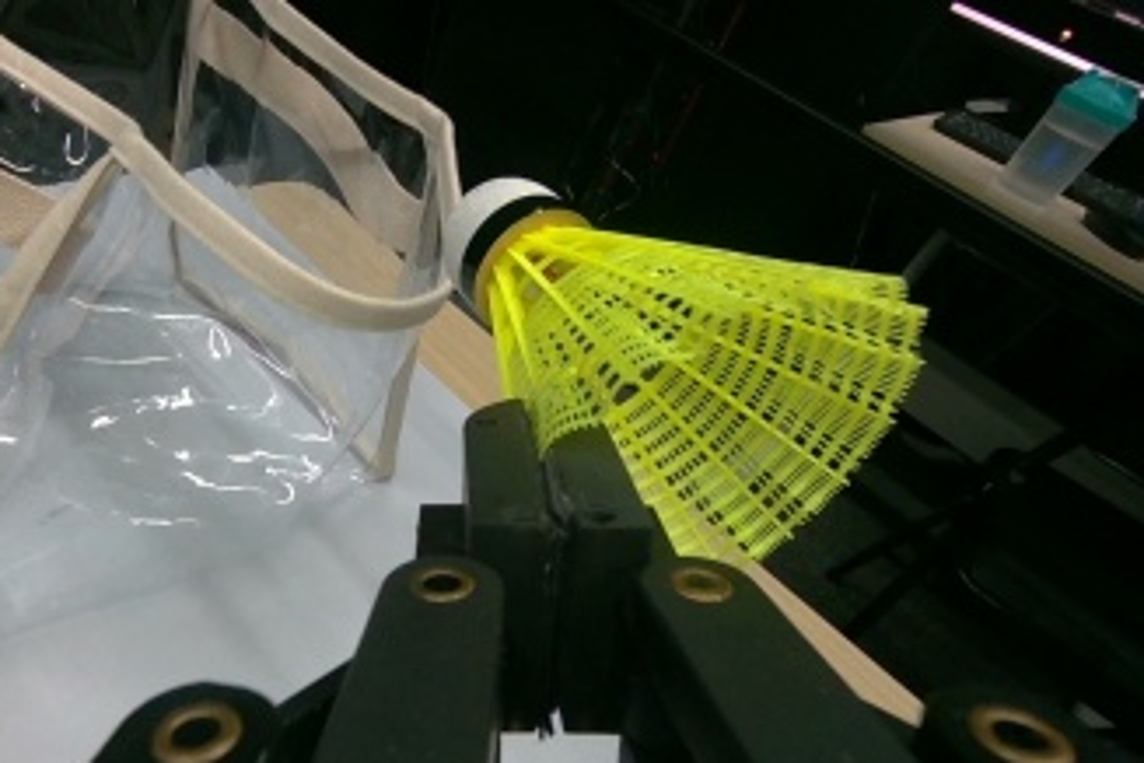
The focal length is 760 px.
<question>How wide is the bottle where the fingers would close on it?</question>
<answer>7.6 centimetres.</answer>
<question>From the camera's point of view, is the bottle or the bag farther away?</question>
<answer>The bottle.</answer>
